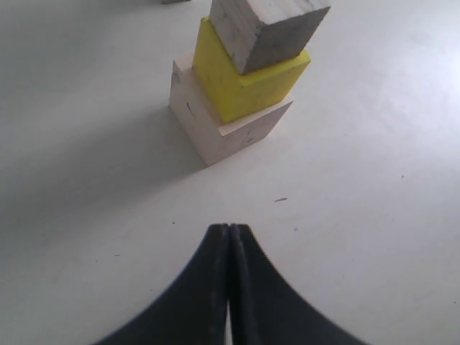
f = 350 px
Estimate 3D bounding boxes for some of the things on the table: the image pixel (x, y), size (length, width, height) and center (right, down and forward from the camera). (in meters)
light wooden block: [215, 141], [0.106, 0.057, 0.083], [-0.012, -0.044, 0.330] m

